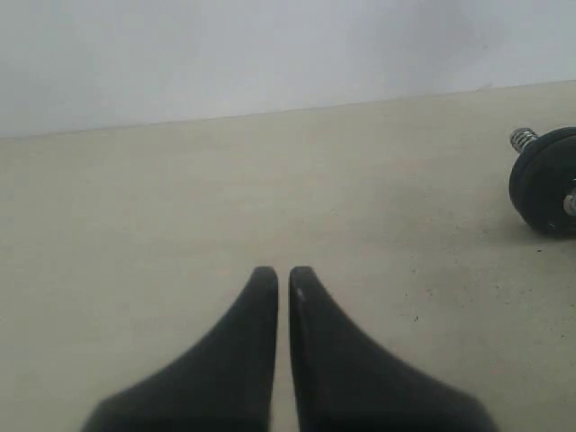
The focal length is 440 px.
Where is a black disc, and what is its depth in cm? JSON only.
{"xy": [538, 191], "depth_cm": 37.3}
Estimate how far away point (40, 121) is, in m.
0.699
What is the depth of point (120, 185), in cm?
54.5
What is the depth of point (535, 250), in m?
0.382
